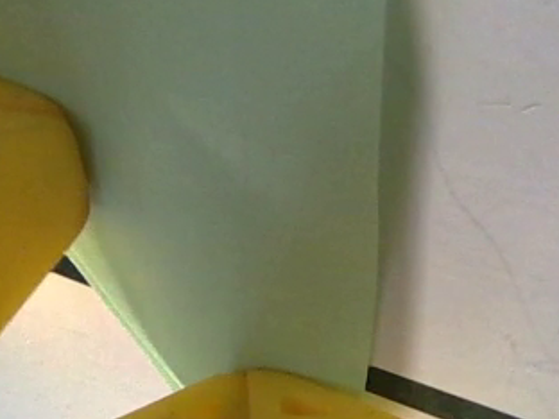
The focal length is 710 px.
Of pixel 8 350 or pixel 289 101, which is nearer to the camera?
pixel 289 101

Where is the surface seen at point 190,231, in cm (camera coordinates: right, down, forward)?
(-1.1, 0.3, 8.6)

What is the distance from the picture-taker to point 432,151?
0.070 meters

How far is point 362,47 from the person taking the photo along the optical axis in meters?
0.066

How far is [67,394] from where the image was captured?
11.5 cm

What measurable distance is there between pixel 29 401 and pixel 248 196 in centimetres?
6.7

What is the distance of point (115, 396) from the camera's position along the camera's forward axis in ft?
0.360

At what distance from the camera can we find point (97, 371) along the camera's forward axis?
10.9cm

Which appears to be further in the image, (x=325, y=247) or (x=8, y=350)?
(x=8, y=350)

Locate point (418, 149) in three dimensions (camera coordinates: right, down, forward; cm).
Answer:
(1.4, -0.6, 7.1)

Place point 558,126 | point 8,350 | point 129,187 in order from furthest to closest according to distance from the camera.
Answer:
point 8,350
point 129,187
point 558,126

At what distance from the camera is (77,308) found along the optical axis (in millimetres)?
105

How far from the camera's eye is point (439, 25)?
0.064 metres

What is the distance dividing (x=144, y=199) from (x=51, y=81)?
0.019 m

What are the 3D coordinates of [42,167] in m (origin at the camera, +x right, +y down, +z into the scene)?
(-0.028, -0.005, 0.080)

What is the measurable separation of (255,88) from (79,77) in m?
0.023

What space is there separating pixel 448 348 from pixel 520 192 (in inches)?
0.80

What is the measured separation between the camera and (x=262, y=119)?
0.242 ft

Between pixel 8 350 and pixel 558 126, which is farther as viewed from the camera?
pixel 8 350

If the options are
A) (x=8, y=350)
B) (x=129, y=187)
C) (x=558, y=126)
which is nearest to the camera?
(x=558, y=126)

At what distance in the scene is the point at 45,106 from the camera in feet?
0.275
